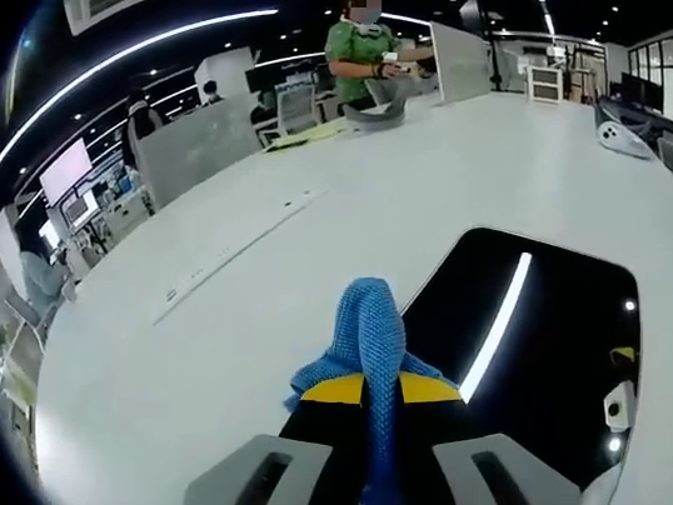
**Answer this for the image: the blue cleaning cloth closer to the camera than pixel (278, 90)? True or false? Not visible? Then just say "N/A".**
true

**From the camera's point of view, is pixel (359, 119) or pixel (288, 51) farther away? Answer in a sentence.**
It would be pixel (288, 51).

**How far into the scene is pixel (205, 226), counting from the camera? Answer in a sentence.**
I'd estimate 404 mm.

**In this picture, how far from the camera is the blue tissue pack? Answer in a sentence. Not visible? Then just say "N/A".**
N/A

